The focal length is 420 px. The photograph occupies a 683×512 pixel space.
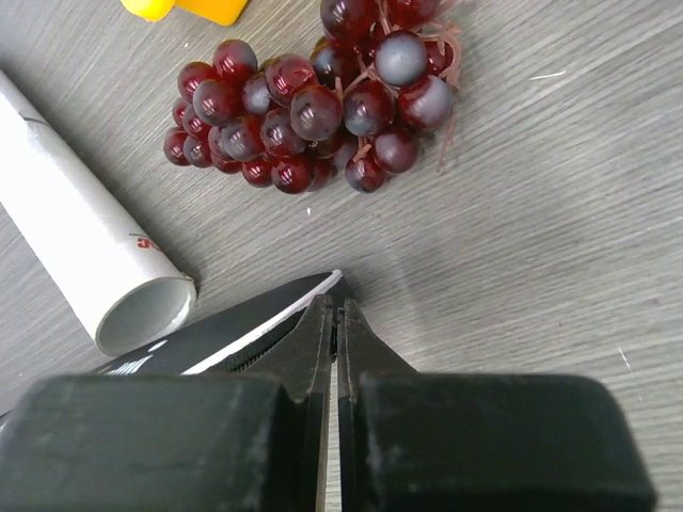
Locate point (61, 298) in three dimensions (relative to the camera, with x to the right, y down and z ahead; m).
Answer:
(-0.268, 0.040, 0.393)

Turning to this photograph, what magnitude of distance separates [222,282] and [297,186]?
0.116 metres

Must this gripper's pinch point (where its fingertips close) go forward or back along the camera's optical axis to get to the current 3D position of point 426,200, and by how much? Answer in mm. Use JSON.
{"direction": "forward", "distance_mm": 47}

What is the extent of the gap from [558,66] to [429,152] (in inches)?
2.39

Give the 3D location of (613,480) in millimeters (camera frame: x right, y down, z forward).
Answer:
(19, 16, 30)

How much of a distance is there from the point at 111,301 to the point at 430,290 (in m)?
0.178

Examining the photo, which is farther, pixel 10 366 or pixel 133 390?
pixel 10 366

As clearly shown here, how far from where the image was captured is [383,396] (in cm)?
3.4

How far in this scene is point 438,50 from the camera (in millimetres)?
159

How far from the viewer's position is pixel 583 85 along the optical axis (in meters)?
0.160

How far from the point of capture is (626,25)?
0.152 m

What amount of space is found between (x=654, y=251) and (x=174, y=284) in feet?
0.835

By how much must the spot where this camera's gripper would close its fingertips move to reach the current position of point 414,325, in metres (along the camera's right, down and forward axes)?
(0.038, 0.016, 0.055)

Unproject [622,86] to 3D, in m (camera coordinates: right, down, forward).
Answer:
(0.104, -0.063, 0.154)

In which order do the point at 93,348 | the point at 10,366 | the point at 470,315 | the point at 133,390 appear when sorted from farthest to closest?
the point at 10,366
the point at 93,348
the point at 470,315
the point at 133,390

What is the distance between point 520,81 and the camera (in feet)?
0.564

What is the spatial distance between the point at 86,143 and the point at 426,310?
0.323 m

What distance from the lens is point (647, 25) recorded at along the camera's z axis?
0.149m

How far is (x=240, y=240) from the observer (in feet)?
0.859

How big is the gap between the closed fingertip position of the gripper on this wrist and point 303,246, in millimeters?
92

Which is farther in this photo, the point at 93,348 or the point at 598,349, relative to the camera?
the point at 93,348

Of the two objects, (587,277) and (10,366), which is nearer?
(587,277)

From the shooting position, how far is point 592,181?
0.161 metres

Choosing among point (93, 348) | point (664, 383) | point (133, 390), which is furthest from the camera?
point (93, 348)

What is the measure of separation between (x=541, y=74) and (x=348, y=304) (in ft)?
0.406

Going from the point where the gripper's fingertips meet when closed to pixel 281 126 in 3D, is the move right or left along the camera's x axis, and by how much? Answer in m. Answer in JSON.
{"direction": "left", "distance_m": 0.022}

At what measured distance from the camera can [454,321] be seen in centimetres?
19.4
